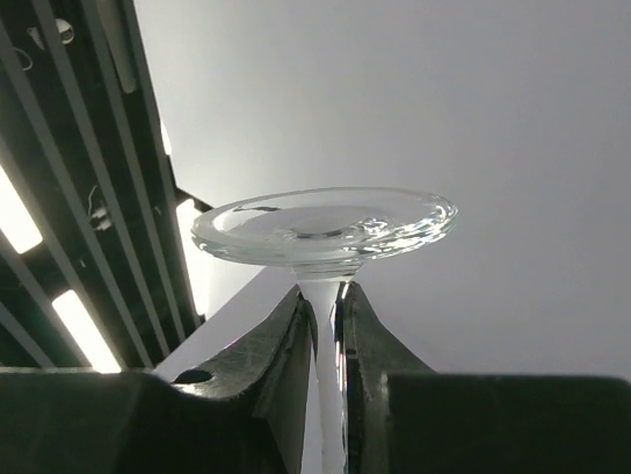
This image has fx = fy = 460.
Find the distance between the spot at pixel (52,113) and the camera. Reply in plain English. The spot at pixel (52,113) is at a depth of 1.73 m.
Is the spot at pixel (185,185) at less than 0.6 m from the camera? no
Find the distance between the spot at pixel (146,329) and the camera. Reply in plain English. The picture puts the spot at pixel (146,329) at a depth of 3.06 m.
